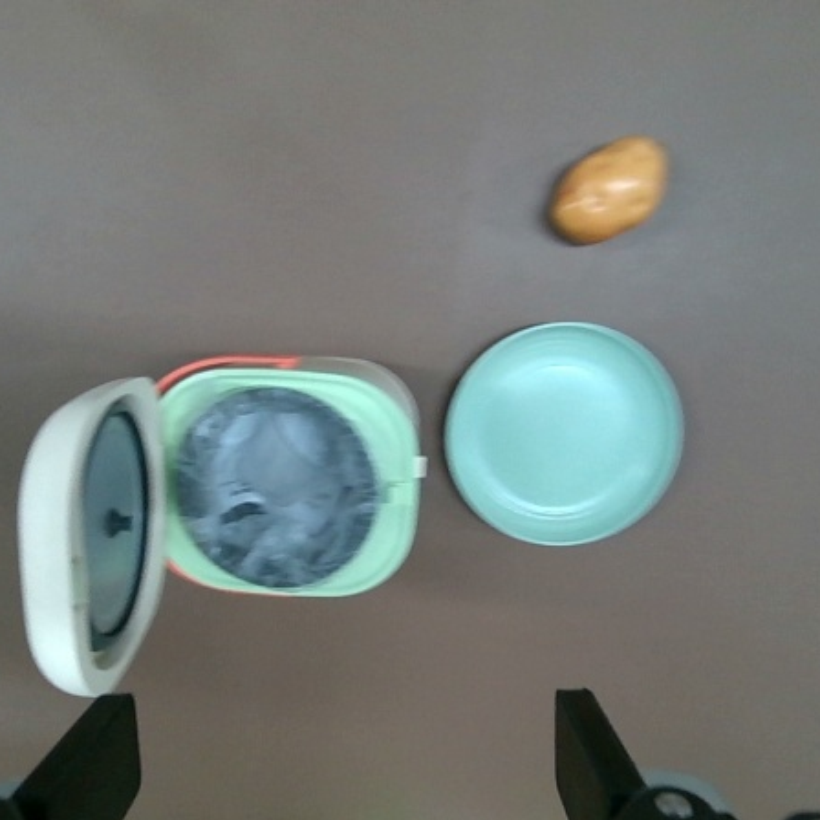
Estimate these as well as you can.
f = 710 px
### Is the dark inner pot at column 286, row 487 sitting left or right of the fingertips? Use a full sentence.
Aligning the TCP with the dark inner pot at column 286, row 487 requires a shift to the left.

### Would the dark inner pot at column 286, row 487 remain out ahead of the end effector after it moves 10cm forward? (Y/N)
Y

